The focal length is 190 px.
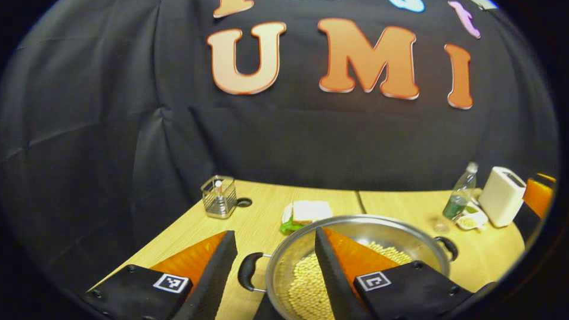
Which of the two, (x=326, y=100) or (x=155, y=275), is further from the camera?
(x=326, y=100)

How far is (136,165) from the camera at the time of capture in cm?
59.6

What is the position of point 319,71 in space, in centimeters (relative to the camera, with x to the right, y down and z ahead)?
(11.7, -31.9, 56.0)

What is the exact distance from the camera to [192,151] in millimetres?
775

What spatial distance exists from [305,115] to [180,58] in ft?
1.896

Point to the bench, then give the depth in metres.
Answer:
(258, 228), 0.478 metres

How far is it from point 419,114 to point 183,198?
107.3 cm

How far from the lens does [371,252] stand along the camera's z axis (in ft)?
0.341

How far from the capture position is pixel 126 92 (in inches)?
19.23

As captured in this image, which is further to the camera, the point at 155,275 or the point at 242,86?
the point at 242,86

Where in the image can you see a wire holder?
(217,197)

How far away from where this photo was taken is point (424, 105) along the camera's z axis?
20.15 inches

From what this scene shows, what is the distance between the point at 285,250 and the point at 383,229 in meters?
0.190

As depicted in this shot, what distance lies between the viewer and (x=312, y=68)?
0.561 meters

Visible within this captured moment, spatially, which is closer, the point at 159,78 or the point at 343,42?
the point at 343,42

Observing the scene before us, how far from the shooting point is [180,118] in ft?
2.340

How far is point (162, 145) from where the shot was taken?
2.348ft

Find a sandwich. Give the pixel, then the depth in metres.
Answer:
[308, 211], 0.496 metres

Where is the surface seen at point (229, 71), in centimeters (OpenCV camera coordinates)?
(-19.4, -35.9, 61.8)

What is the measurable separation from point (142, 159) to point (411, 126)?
100.2cm
